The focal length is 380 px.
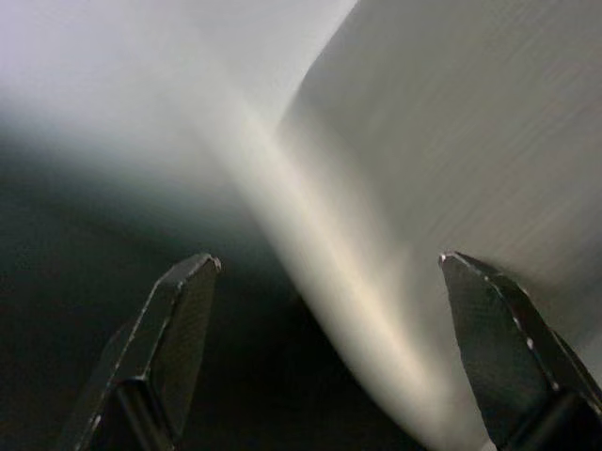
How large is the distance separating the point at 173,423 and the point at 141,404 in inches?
0.49

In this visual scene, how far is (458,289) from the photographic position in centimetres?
9.6

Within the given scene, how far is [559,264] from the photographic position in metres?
0.095

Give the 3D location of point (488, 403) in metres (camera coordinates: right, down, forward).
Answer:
(0.039, 0.038, 0.080)

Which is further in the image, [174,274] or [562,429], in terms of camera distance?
[174,274]

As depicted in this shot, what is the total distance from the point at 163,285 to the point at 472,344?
2.81 inches

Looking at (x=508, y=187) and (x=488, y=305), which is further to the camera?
(x=508, y=187)

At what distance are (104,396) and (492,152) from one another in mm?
112

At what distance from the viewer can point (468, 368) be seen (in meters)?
0.093

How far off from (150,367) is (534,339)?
2.72 inches

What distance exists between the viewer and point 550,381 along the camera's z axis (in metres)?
0.065

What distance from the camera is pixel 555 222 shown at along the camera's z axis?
97mm

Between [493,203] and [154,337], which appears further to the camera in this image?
[493,203]

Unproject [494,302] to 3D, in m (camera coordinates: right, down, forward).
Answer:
(0.039, 0.016, 0.078)

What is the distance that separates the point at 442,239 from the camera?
0.121 metres

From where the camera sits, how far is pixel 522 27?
0.369 feet

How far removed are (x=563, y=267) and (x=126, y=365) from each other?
0.331 ft

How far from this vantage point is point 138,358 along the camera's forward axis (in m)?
0.067

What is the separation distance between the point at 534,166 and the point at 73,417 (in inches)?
4.59

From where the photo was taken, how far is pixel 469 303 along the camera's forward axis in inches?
3.54

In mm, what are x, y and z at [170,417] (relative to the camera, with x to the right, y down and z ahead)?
(-25, 37, 72)
